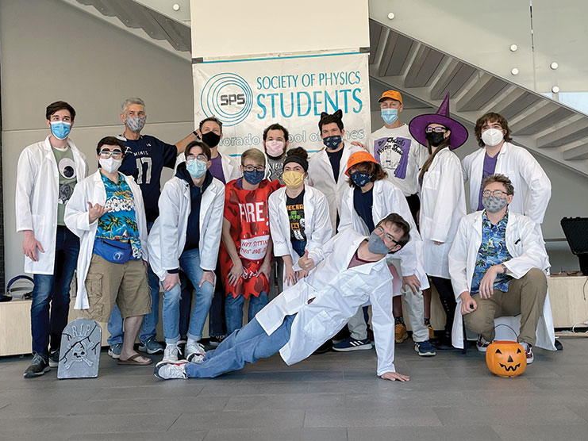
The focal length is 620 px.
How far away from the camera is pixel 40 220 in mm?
4060

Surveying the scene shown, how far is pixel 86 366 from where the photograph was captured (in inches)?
150

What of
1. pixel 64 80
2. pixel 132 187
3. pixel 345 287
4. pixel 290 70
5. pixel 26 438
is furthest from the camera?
pixel 64 80

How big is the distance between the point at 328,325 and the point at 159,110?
6492mm

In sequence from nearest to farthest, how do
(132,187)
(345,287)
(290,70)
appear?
(345,287)
(132,187)
(290,70)

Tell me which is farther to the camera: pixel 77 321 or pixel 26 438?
pixel 77 321

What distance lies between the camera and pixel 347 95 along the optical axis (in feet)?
18.0

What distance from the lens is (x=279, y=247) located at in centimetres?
425

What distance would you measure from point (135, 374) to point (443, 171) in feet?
8.28

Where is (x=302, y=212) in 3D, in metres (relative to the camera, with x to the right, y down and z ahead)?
(0.06, -0.06, 4.23)

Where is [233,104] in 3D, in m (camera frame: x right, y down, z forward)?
(-0.55, -1.06, 5.59)

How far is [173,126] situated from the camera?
9109mm

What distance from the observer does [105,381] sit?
3.68 meters

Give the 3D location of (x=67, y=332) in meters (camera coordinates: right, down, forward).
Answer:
(-1.41, 0.70, 3.82)

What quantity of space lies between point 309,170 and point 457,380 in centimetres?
212

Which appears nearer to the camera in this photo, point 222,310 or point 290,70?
point 222,310

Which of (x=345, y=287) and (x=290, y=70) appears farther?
(x=290, y=70)

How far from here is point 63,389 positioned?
350 centimetres

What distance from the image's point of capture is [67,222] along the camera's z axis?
153 inches

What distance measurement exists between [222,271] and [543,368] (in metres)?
2.21

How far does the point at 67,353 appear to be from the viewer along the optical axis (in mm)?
3808

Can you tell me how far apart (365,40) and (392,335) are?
120 inches

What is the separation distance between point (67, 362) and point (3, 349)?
132cm
